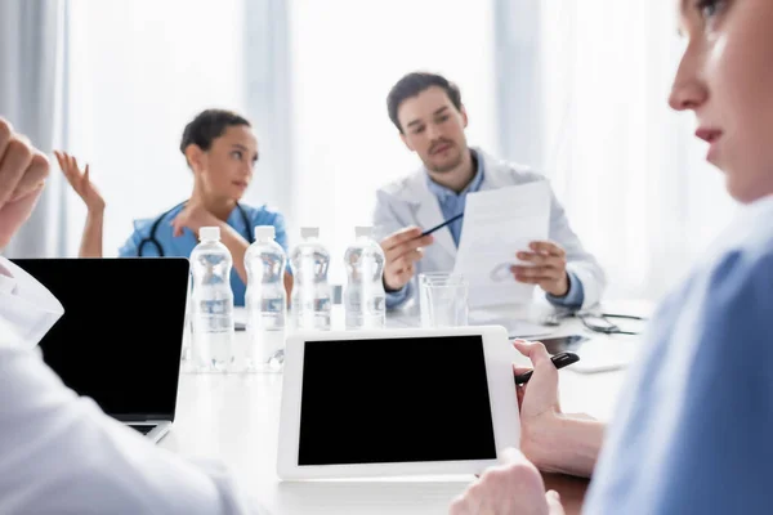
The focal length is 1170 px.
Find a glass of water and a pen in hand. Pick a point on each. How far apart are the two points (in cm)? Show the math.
Glass of water: at (443, 299), depth ≈ 161.2 cm
Pen in hand: at (555, 361), depth ≈ 123.6 cm
Gap in the image plane ≈ 11.3 cm
Depth gap = 161.2 − 123.6 = 37.6 cm
Distance = √(gap in the image plane² + depth gap²) = √(11.3² + 37.6²) = 39.3 cm
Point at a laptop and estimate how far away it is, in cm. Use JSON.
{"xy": [119, 334], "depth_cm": 133.6}
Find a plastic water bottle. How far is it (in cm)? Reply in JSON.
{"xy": [266, 303], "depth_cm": 167.8}
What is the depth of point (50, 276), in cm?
137.4
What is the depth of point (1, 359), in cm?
80.8
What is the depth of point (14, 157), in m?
1.023
